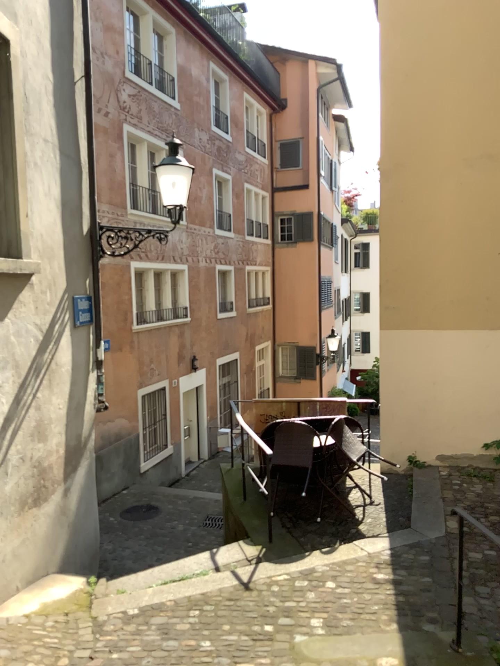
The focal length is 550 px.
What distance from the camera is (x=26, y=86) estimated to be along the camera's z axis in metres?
4.28

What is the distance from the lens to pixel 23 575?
436 cm

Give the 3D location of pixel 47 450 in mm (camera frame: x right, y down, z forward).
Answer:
(-1837, 1072, 4926)

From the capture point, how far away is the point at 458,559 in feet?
10.4

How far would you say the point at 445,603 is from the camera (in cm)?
373

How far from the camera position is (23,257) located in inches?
169

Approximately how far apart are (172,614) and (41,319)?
256cm

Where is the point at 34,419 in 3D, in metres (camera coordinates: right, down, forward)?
(-1.80, 0.73, 4.53)

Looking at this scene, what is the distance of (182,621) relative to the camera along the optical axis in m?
3.55

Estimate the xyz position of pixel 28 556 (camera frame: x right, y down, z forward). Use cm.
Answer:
(-182, 184, 447)

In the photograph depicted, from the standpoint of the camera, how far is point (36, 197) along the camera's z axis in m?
4.51

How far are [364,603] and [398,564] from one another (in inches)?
30.3

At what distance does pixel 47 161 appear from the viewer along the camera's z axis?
4762 millimetres

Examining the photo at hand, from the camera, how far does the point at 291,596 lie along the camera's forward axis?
13.3ft
